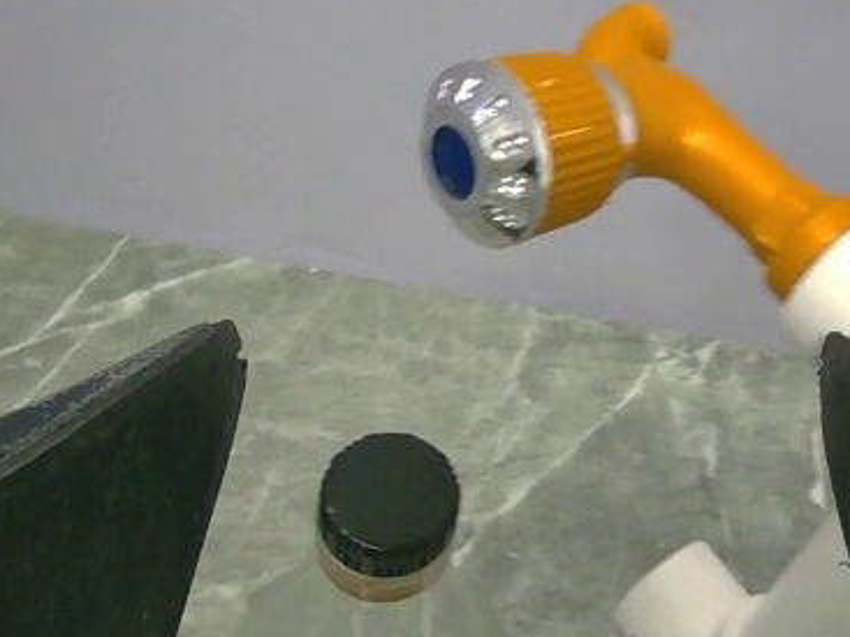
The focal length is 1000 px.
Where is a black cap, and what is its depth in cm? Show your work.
Position in the image: (390, 494)
Endpoints: (389, 434), (389, 577)
Apparent span = 577 - 434 = 143 px
True span ≈ 2.9 cm
Depth = focal length * true span / apparent span = 1000 * 2.9 / 143 = 20.3 cm
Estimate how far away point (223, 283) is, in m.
0.54
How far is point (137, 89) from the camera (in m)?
0.49
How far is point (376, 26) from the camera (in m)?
0.45
